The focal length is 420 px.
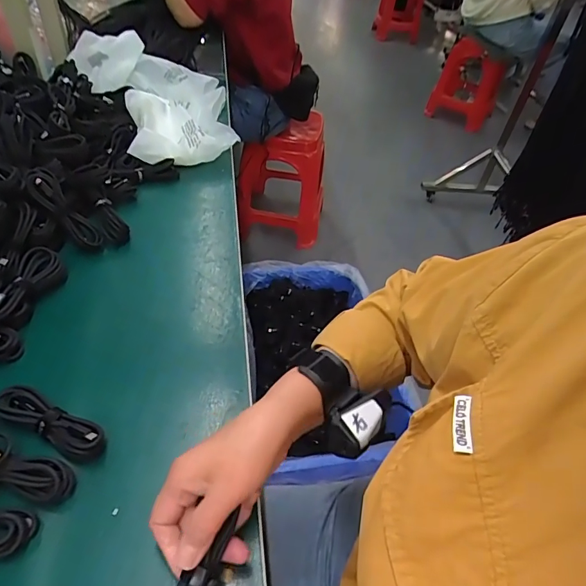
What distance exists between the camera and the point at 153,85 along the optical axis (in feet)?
2.59

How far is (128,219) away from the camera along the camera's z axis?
58.6 centimetres

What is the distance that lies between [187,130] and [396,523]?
0.64 meters

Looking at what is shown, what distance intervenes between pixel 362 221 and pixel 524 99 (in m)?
1.00

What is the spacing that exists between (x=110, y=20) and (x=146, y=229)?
0.74 m

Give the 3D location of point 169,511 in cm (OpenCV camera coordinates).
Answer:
(-8.9, 15.8, 30.5)

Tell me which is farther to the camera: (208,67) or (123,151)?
(208,67)

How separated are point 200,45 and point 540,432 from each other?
3.577 ft

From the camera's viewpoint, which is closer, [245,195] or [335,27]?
[245,195]

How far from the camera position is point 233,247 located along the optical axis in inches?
21.92

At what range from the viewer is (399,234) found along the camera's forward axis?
6.203ft

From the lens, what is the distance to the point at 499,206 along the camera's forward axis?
1603mm

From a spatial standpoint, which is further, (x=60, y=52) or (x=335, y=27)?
(x=335, y=27)

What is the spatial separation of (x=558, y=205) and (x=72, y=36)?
1506mm

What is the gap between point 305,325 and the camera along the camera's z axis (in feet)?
3.97

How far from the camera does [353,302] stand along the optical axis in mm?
1227

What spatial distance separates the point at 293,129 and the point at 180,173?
0.80 metres

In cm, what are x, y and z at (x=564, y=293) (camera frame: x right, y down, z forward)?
(13.9, 0.0, 21.6)

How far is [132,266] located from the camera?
21.55 inches

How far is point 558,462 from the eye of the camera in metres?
0.18

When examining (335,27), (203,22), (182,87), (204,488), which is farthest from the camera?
(335,27)

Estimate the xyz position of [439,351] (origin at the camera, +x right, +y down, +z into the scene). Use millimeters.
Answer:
(101, 40, 291)

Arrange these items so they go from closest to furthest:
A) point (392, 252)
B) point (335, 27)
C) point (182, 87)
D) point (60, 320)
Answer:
point (60, 320) → point (182, 87) → point (392, 252) → point (335, 27)
